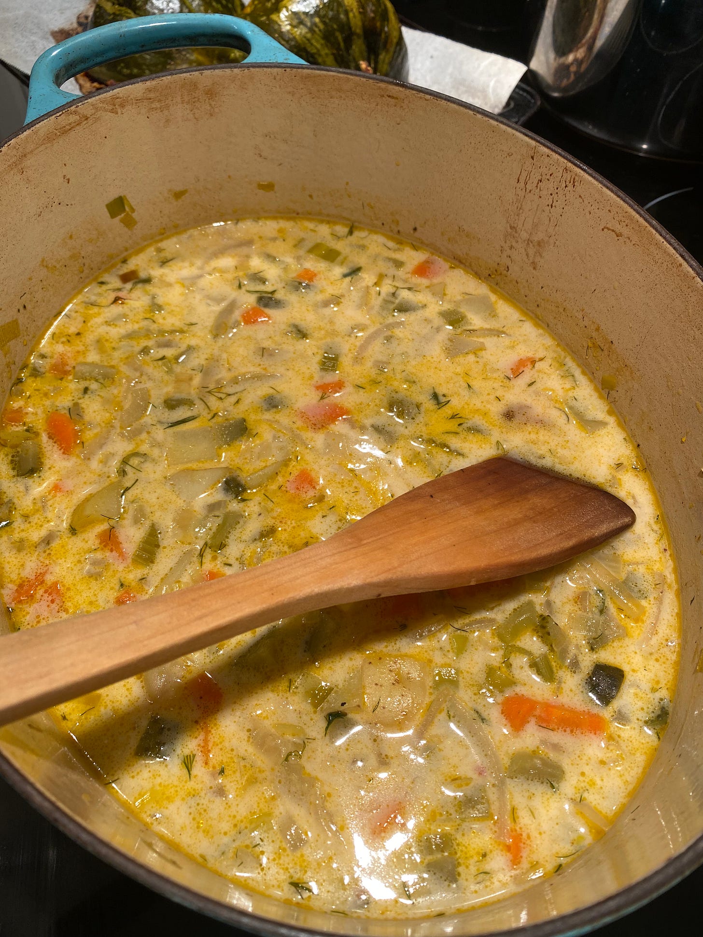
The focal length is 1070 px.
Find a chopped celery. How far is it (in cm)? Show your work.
Pixel: (535, 768)
Edge pixels: (510, 762), (563, 776)
Size in the image = sqrt((563 - 510)**2 + (776 - 762)**2) = 55 px
Physical size ~ 2.0 cm
Depth = focal length * physical size / size in the image = 1070 * 2.0 / 55 = 38.9 cm
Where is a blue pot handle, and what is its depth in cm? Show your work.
Pixel: (143, 41)
Edge pixels: (33, 72), (258, 27)
Size in the image = sqrt((258 - 33)**2 + (72 - 27)**2) = 229 px
Physical size ~ 10.0 cm
Depth = focal length * physical size / size in the image = 1070 * 10.0 / 229 = 46.7 cm
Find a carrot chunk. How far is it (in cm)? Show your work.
Pixel: (550, 716)
Edge pixels: (500, 707), (607, 725)
Size in the image = sqrt((607 - 500)**2 + (725 - 707)**2) = 109 px
Physical size ~ 4.0 cm
Depth = focal length * physical size / size in the image = 1070 * 4.0 / 109 = 39.3 cm
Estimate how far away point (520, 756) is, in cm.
38.7
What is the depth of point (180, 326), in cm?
50.1
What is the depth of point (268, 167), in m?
0.534
